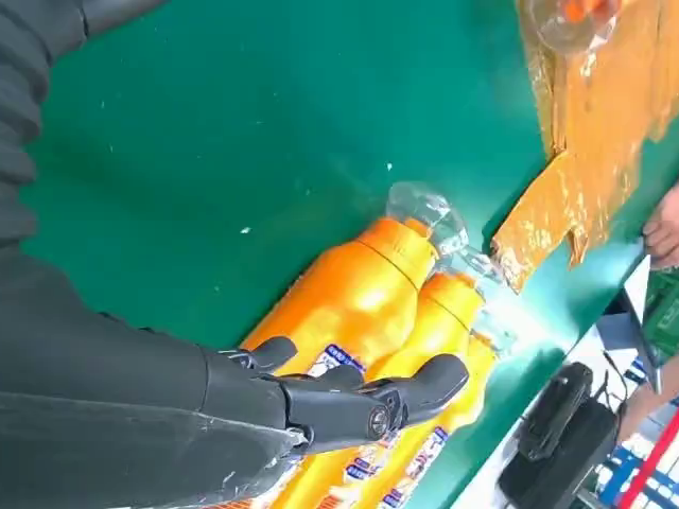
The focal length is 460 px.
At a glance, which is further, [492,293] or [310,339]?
[492,293]

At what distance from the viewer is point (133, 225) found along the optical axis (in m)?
0.224

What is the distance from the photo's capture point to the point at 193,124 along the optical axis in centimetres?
22.1

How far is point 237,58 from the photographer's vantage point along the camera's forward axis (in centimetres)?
22.0

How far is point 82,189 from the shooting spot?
203 mm

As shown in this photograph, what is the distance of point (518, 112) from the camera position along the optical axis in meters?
0.374

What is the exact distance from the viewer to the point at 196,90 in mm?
215

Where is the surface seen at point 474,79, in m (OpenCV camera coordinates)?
(0.097, -0.126, 0.326)

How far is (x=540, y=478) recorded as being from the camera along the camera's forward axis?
79.6 centimetres

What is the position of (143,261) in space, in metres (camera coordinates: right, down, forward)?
(-0.099, 0.004, 0.235)

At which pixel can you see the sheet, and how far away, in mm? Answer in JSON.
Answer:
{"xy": [601, 118], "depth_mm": 459}

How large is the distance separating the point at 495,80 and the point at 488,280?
15.5 centimetres

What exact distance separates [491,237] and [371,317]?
0.688 ft

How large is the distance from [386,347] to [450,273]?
0.342ft

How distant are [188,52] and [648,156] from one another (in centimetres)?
60.4

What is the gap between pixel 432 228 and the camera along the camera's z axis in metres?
0.298
